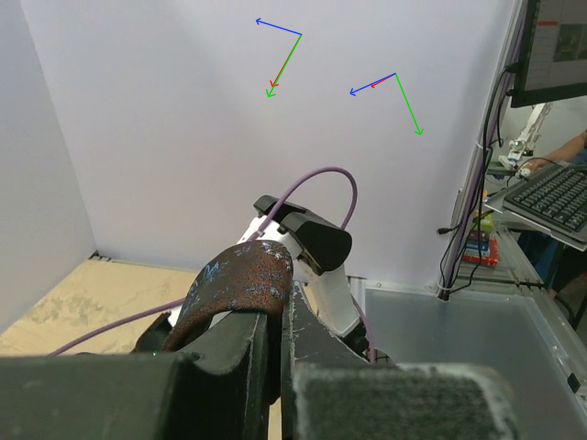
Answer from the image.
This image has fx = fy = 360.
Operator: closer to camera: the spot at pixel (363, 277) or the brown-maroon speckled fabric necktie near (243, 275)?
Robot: The brown-maroon speckled fabric necktie near (243, 275)
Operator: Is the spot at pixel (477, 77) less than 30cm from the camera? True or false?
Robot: False
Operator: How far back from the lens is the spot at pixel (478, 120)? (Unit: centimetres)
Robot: About 74.8cm
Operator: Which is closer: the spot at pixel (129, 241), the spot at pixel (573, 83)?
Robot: The spot at pixel (573, 83)
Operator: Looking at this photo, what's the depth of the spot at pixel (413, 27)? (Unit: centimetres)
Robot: About 68.2cm
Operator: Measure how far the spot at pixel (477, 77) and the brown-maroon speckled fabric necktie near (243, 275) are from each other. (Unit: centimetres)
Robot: About 76.0cm
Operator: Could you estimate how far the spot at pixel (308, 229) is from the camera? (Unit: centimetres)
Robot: About 44.3cm
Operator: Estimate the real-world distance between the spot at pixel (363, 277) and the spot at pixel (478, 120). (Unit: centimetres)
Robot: About 49.3cm
